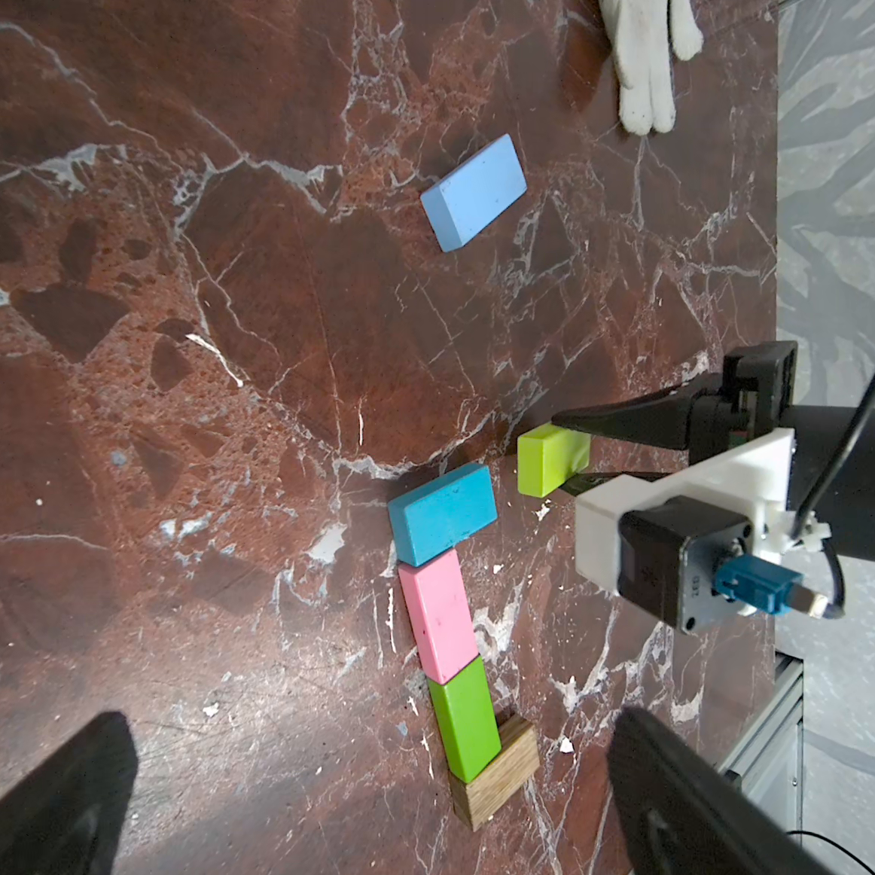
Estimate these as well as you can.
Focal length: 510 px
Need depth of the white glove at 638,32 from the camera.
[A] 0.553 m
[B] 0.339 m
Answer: B
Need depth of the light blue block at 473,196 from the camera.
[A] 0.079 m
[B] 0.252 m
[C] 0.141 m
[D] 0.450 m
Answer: B
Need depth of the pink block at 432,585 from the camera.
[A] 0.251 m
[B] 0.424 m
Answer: A
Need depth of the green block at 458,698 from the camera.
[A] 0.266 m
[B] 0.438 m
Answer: A
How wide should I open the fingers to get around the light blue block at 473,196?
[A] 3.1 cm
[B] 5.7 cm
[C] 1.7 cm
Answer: A
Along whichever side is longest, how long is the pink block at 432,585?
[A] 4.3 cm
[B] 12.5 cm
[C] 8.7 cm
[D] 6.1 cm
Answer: D
